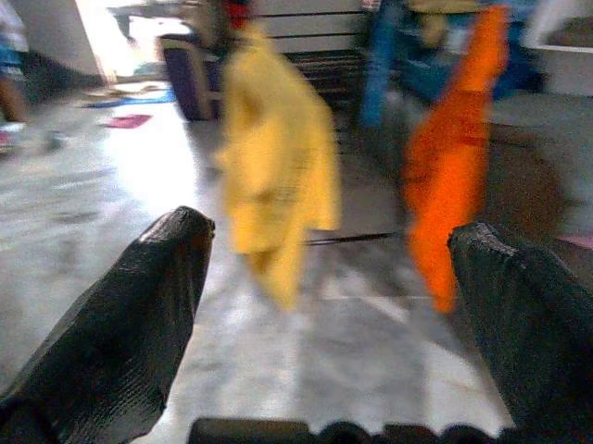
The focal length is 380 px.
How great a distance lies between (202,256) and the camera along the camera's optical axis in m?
0.095

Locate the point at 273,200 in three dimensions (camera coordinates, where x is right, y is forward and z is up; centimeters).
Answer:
(-3.9, 66.3, 3.2)

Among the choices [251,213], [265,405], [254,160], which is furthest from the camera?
[265,405]

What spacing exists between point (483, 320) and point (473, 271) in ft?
0.037

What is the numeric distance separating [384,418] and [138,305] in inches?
35.92

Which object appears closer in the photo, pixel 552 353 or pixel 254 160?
pixel 552 353

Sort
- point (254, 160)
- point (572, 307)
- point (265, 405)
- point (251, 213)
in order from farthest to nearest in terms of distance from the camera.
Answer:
point (265, 405) → point (251, 213) → point (254, 160) → point (572, 307)

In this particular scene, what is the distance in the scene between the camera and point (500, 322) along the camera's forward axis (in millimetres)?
79

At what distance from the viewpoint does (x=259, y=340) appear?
1.003m

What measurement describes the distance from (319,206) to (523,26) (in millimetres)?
817

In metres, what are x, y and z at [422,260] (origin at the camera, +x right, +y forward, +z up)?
(0.289, 0.867, -0.096)

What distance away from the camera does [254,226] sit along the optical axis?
0.748 m

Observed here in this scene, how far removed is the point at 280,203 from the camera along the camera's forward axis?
0.651m

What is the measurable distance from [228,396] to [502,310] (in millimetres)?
924

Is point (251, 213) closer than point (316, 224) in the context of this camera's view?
No

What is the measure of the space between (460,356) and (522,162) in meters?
0.495

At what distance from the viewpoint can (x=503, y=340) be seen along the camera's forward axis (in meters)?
0.079

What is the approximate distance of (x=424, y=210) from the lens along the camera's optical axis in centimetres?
82.7

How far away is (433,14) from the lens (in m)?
1.120

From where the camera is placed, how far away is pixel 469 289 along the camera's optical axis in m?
0.092

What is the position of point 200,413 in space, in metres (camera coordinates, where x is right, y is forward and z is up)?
(-0.217, 0.856, -0.442)

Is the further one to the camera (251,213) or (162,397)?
(251,213)

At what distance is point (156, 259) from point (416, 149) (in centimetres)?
83.6
